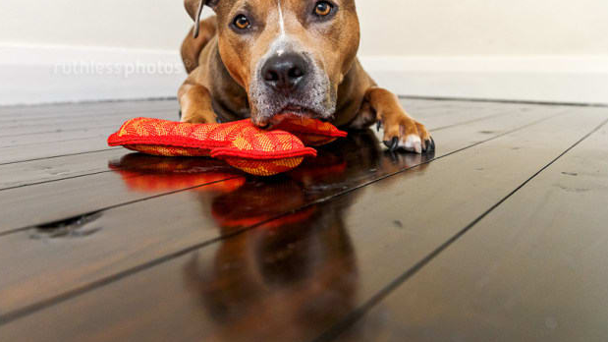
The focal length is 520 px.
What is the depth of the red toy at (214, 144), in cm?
46.5
